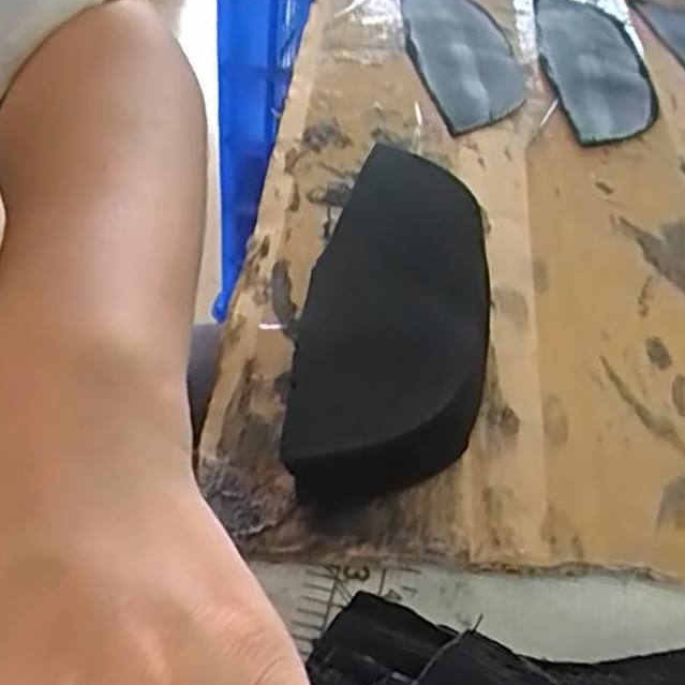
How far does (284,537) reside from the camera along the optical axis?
19.7 centimetres

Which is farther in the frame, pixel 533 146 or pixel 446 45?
pixel 446 45

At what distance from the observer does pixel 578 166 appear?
320 mm

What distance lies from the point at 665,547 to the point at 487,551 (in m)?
0.044

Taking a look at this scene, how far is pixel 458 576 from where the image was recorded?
0.196 metres

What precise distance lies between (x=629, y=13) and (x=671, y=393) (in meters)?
0.270

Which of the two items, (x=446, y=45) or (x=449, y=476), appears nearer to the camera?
(x=449, y=476)

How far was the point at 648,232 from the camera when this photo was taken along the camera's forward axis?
0.947ft

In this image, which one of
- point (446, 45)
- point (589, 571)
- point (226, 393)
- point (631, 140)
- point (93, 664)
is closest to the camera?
point (93, 664)

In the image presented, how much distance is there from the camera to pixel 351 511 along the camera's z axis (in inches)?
7.83

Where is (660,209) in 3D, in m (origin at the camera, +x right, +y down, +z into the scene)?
(0.111, -0.046, 0.295)

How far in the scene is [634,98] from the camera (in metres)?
0.358

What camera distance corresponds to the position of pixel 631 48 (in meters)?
0.397

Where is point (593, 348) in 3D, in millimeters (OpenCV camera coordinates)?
(74, 2, 248)

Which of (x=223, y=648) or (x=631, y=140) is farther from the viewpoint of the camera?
(x=631, y=140)

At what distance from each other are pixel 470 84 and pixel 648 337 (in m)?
0.152

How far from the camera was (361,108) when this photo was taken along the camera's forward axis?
1.101ft

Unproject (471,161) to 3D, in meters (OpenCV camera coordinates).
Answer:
(0.049, -0.069, 0.319)

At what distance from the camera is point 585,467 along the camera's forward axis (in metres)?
0.216

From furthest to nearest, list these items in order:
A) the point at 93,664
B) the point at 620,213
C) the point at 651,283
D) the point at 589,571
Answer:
the point at 620,213
the point at 651,283
the point at 589,571
the point at 93,664

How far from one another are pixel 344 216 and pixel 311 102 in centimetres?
8.1

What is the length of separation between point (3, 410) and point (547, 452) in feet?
0.431

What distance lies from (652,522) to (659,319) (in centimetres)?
7.5
